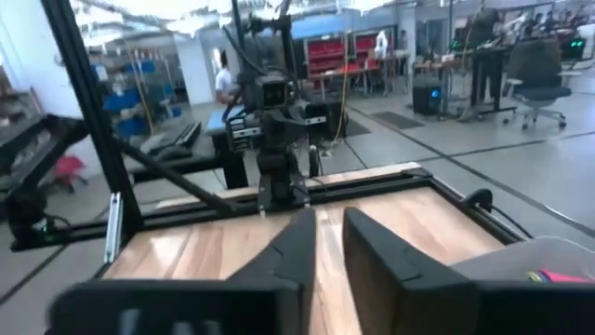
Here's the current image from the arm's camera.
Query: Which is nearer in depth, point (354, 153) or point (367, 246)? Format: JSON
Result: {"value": "point (367, 246)"}
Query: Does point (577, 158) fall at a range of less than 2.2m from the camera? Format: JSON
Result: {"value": false}
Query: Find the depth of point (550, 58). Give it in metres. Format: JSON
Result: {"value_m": 3.40}
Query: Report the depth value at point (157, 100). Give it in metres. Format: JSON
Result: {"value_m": 4.45}
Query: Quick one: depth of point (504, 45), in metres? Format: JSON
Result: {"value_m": 4.00}
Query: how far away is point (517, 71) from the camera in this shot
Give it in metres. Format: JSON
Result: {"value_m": 3.53}
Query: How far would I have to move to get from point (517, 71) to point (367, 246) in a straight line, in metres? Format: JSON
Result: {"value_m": 4.46}
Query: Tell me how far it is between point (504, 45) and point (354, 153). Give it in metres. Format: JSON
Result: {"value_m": 2.58}
